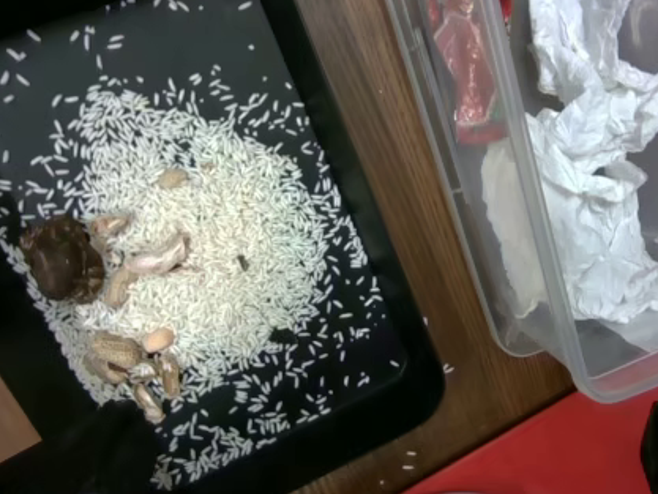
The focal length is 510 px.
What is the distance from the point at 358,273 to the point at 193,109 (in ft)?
0.416

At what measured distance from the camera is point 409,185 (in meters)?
0.303

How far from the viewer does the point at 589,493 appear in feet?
1.166

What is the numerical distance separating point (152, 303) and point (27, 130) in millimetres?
104

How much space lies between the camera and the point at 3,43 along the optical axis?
0.264m

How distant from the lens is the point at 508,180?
0.939 ft

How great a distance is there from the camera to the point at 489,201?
29.5 centimetres

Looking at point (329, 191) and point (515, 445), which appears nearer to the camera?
point (329, 191)

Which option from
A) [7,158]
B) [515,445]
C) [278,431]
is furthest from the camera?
[515,445]

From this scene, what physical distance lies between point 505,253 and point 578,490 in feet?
0.657

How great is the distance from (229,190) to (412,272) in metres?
0.117

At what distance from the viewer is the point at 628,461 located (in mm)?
356

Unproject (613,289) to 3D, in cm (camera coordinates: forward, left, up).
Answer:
(27.5, -16.3, -2.5)

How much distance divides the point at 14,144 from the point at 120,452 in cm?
23.1

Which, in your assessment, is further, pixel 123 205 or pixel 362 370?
pixel 362 370

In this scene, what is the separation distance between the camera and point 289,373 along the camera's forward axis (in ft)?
1.009

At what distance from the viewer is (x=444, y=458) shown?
1.097ft

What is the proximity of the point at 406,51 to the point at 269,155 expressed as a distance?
0.099 m

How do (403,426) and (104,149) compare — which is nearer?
(104,149)

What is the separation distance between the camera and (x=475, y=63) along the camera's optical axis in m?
0.277

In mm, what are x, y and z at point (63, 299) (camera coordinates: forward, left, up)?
(272, 129, -26)

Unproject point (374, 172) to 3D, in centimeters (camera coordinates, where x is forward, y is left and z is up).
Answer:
(29.9, -2.8, 4.3)

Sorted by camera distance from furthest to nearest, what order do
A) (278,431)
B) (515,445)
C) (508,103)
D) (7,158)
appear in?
(515,445) → (278,431) → (7,158) → (508,103)
